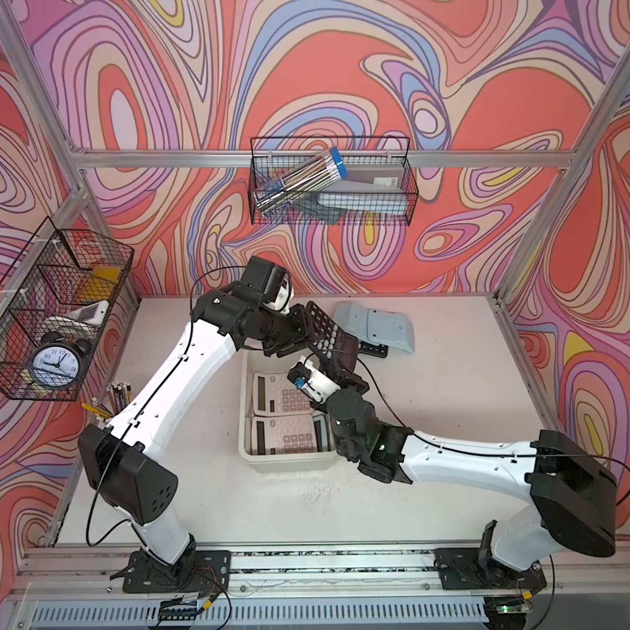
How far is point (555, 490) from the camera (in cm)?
43.2
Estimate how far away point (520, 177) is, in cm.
97.8
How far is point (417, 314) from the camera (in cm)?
119.2
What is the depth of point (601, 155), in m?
0.860
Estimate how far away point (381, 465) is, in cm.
59.0
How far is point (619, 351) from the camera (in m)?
0.801
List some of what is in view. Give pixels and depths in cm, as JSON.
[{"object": "white device in basket", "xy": [94, 313], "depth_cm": 74.1}, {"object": "aluminium base rail", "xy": [270, 589], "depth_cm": 73.5}, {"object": "yellow item in basket", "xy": [98, 286], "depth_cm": 79.6}, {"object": "clear tube of pencils", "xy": [316, 174], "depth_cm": 79.9}, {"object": "black alarm clock", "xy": [58, 363], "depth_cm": 68.7}, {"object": "grey white box in basket", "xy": [365, 187], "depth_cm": 89.9}]
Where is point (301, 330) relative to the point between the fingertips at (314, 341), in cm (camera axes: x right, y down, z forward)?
-2.6, -2.1, -10.3
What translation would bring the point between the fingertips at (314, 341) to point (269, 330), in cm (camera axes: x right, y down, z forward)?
-7.8, -2.1, -13.7
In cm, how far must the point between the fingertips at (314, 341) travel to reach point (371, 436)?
22.7
